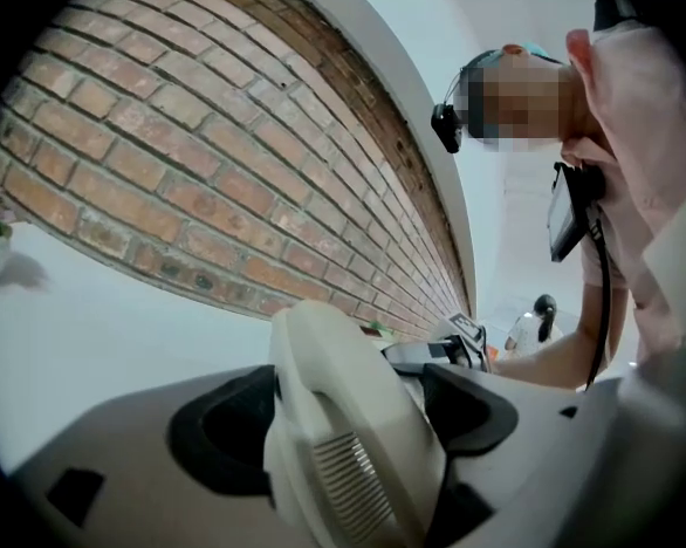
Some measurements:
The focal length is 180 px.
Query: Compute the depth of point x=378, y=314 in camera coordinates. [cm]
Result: Depth: 62.8 cm.
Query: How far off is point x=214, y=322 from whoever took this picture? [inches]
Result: I'd say 9.9 in.
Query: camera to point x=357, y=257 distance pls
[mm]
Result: It's 485 mm away.
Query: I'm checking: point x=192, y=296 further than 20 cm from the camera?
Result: Yes.
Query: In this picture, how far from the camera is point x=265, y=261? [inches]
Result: Its depth is about 12.9 in.
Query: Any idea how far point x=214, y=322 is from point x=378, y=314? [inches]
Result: My estimate is 20.2 in.
